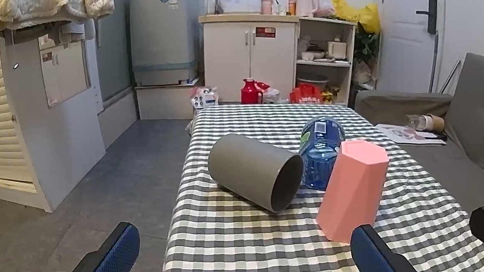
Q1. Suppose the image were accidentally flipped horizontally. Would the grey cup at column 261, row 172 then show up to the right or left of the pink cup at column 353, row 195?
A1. Right

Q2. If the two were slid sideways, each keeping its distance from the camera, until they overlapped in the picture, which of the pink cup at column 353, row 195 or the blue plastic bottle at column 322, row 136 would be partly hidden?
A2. The blue plastic bottle

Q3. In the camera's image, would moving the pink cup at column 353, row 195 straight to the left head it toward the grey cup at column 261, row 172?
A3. Yes

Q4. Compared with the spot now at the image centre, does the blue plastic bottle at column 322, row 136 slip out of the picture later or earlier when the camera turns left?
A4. Earlier

